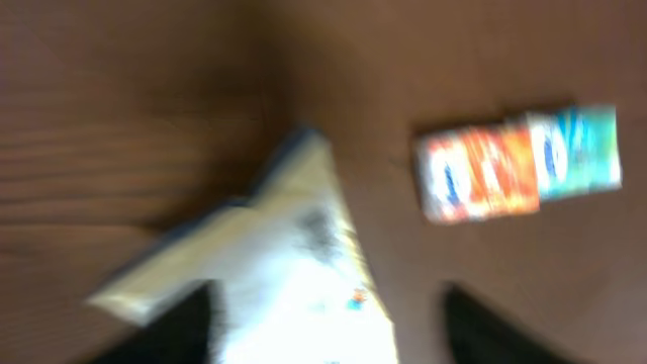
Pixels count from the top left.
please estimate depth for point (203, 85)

approximately 0.212 meters

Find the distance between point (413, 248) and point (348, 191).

approximately 0.063 meters

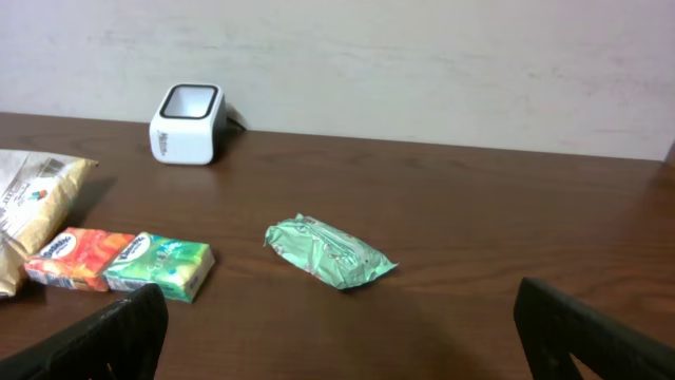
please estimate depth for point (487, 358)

approximately 0.257 meters

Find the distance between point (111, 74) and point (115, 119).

approximately 0.084 meters

